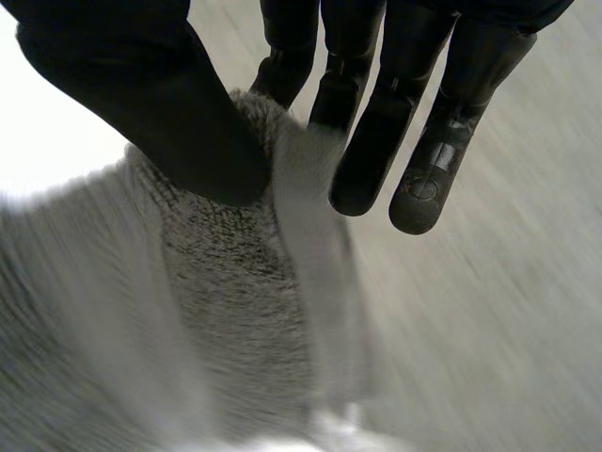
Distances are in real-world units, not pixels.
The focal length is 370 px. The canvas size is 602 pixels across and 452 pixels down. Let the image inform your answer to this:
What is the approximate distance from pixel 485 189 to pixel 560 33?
21.2 centimetres

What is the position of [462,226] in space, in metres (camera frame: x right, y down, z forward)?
(0.245, 0.005, 0.549)

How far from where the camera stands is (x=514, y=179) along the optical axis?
20.43 inches

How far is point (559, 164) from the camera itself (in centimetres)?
50.5

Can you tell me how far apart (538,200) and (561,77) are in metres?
0.163

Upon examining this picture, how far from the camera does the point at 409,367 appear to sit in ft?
2.051

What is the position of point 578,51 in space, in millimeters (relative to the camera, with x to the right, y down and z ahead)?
(358, -218, 467)

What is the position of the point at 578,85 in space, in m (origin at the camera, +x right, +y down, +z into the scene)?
(0.366, -0.180, 0.479)

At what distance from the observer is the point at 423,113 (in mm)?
514

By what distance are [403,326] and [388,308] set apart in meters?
0.040

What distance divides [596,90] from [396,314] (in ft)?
1.354

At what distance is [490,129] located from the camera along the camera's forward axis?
20.00 inches

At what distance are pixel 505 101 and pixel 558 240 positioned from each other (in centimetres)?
21.5

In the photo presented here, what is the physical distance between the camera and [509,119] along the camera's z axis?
0.501m

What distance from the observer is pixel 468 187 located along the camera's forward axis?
53.3 centimetres

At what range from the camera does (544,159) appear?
0.508 metres

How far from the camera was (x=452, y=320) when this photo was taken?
1.936 feet

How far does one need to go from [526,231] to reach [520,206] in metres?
0.038
